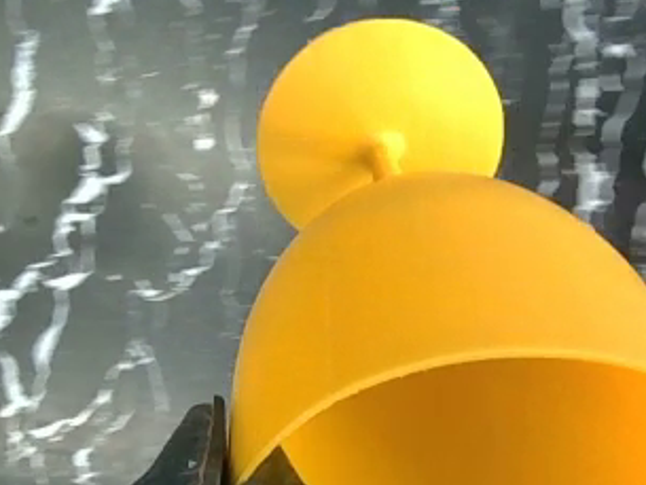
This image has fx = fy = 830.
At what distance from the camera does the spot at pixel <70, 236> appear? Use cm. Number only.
39.3
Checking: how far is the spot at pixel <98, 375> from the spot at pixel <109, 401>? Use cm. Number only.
1.4
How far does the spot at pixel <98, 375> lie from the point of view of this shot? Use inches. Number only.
15.8
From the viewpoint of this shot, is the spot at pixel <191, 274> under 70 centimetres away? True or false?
True
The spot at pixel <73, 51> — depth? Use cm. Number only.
39.0
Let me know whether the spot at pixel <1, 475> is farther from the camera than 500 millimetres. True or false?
False
